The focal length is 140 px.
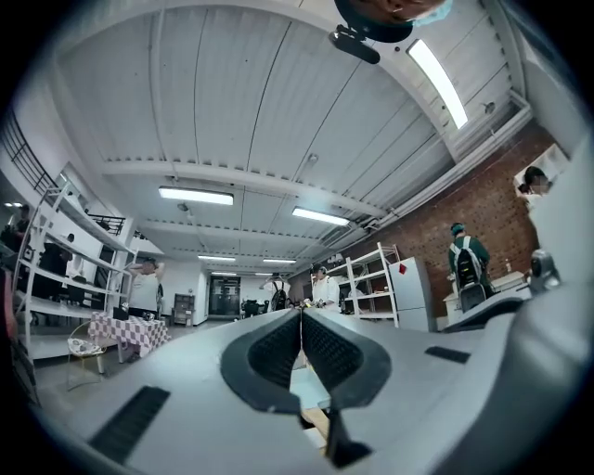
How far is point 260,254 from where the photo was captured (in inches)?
204.92

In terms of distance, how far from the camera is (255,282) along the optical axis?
17.625ft

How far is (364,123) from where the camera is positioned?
1.344m

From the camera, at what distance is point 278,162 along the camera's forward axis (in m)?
1.855

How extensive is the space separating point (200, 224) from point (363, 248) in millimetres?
4349

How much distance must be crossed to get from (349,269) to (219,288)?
4794 mm

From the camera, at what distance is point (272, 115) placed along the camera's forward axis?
1239 mm

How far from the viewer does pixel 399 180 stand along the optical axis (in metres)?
2.229

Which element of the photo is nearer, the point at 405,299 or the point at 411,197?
the point at 405,299

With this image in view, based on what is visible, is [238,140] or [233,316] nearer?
[238,140]

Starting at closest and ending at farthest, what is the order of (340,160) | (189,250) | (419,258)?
(340,160), (419,258), (189,250)

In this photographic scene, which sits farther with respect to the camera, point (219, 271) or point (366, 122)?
point (219, 271)

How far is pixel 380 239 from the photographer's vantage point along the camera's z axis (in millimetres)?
3241

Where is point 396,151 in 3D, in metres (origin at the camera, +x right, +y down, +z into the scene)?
(1.493, -1.336, 1.676)

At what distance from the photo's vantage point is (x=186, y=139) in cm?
125.9

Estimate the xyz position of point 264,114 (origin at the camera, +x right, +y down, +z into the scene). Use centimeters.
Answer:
(-38.5, -137.0, 121.4)

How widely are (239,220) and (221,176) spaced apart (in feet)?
4.918

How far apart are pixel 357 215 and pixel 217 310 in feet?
19.019

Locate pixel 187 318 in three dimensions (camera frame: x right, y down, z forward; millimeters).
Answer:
(-4167, 2980, 3953)

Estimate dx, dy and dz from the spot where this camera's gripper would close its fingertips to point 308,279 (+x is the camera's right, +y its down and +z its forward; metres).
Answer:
(0.377, 1.603, 5.395)

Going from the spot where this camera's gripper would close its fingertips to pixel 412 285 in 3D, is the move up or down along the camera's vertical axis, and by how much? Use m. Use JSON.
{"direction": "down", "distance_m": 0.733}

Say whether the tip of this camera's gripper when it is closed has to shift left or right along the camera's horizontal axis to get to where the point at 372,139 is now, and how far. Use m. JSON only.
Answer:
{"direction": "right", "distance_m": 0.993}

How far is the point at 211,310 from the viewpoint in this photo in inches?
176.87

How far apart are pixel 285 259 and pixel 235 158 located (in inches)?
143.17

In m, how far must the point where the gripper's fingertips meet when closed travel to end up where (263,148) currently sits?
2.009

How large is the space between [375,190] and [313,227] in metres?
1.825

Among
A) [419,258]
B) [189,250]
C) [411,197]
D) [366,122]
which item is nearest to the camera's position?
[366,122]
